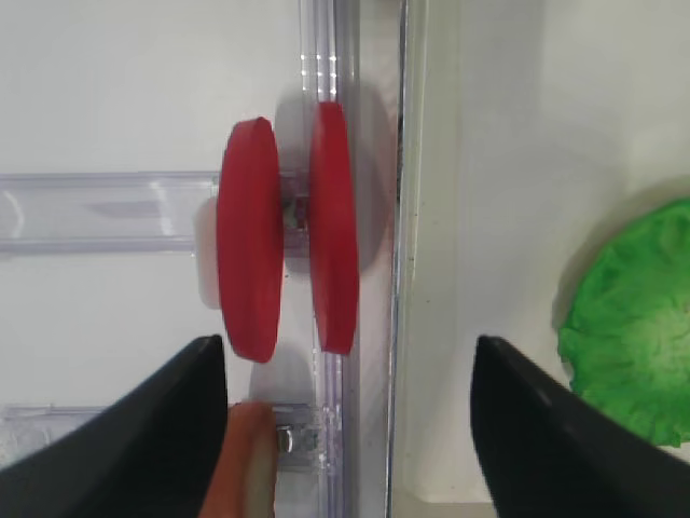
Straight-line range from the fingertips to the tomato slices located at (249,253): 4.3 cm.
